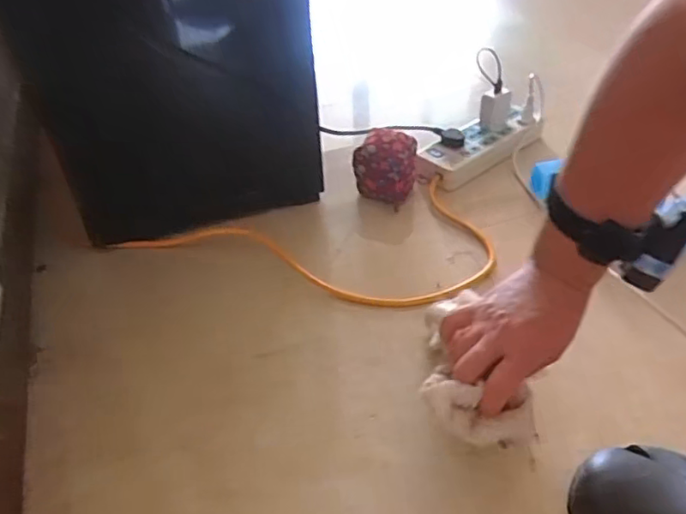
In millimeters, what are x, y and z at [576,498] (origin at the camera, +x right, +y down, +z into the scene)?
(187, 193, 466)

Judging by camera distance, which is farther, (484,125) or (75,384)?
(484,125)

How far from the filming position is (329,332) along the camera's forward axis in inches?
25.47

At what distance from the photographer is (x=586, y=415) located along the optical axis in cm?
54.1

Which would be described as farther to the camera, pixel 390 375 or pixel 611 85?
pixel 390 375

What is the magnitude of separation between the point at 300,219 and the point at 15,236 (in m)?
0.376

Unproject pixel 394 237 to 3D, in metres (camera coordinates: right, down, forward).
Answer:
(0.070, -0.026, 0.790)

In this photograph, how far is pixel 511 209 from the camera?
2.637 ft

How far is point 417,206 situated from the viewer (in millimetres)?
840

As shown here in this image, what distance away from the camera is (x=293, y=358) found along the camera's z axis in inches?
24.54

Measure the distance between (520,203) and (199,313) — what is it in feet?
1.519

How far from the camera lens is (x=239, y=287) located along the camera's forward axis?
70.6 centimetres

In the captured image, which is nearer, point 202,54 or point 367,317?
point 367,317

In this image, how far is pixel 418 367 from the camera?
0.606 metres

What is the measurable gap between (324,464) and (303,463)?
19 millimetres

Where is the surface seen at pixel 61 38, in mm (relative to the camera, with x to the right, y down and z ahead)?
(-348, -269, 718)

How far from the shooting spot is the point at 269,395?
1.942 feet

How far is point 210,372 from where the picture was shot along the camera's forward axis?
0.630m

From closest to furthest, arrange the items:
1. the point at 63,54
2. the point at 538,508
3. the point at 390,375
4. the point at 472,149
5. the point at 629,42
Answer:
1. the point at 629,42
2. the point at 538,508
3. the point at 390,375
4. the point at 63,54
5. the point at 472,149

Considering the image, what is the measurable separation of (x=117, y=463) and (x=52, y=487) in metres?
0.058

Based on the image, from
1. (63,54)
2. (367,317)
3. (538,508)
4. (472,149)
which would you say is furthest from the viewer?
(472,149)

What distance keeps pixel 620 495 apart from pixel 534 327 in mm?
148

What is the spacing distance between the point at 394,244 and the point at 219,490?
15.24 inches
